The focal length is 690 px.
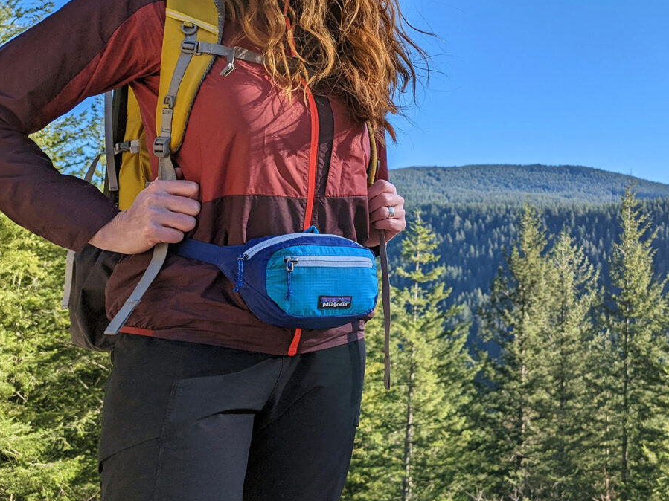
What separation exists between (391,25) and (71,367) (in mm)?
13606

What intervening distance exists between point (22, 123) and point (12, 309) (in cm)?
1244

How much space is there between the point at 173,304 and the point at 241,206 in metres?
0.19

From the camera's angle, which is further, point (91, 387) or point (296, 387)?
point (91, 387)

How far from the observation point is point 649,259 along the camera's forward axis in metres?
36.6

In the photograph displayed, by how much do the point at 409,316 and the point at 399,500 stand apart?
7867 millimetres

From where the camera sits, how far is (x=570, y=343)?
113 feet

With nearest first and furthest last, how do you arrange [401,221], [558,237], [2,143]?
[2,143] < [401,221] < [558,237]

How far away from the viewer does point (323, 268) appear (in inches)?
46.3

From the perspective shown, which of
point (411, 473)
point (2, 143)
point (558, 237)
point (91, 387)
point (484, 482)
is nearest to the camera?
point (2, 143)

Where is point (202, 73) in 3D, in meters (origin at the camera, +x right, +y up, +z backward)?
(-0.21, 0.29, -1.12)

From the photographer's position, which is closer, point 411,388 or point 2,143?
point 2,143

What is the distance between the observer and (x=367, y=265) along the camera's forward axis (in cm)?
126

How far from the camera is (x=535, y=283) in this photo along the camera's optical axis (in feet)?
127

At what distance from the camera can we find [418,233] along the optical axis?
31.5 m

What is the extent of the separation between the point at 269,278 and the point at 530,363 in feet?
118

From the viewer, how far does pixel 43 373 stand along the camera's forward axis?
1320 centimetres

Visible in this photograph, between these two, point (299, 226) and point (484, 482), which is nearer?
point (299, 226)

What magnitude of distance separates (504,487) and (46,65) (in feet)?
123

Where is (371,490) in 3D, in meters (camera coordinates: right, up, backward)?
(1.47, -9.48, -27.43)

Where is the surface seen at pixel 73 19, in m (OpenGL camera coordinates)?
(-0.43, 0.38, -1.12)

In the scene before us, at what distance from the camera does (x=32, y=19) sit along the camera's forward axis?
13107 millimetres

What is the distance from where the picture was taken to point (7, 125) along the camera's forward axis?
112 cm
